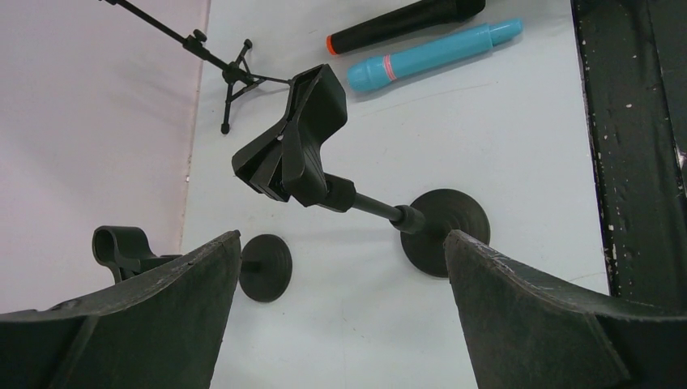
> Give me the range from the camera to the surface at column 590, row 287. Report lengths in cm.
35.2 cm
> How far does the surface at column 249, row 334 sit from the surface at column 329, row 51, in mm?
485 mm
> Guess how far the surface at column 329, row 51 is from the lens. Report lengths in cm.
57.3 cm
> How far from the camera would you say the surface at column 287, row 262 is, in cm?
55.1 cm
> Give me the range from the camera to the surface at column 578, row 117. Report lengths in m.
0.387 m
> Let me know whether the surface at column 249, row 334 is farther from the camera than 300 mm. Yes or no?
yes
